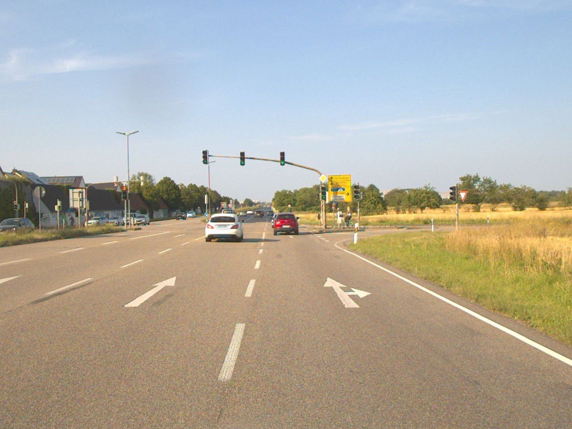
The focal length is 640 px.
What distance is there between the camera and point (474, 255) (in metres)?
20.2

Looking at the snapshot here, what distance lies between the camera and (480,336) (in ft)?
26.2

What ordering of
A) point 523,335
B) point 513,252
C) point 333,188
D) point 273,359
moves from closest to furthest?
point 273,359, point 523,335, point 513,252, point 333,188

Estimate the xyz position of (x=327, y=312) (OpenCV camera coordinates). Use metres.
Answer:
(0.63, 1.42, 9.77)

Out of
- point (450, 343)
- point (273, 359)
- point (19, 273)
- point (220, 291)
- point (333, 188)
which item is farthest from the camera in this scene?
point (333, 188)

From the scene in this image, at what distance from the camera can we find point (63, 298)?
11260 mm

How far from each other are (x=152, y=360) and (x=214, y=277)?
8.25 meters

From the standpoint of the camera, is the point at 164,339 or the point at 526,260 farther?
the point at 526,260

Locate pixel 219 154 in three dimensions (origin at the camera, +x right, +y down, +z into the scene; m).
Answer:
(-5.79, -4.99, 55.90)

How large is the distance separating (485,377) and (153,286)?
8.33m

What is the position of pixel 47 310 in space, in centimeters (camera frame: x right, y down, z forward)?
(-369, 142, 979)

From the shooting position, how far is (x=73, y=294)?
38.2ft

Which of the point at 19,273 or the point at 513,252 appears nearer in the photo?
the point at 19,273

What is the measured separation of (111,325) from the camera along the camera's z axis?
864 centimetres

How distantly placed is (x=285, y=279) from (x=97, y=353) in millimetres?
8017

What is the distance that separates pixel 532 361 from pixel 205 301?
580 centimetres

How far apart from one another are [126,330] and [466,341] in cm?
422

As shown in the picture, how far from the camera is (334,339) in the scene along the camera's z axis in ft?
25.4

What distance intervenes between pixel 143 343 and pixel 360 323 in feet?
9.81

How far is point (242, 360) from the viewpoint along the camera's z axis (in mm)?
6617

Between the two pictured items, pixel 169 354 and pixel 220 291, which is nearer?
pixel 169 354

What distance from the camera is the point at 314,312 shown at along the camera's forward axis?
383 inches

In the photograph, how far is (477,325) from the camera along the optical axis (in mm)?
8771
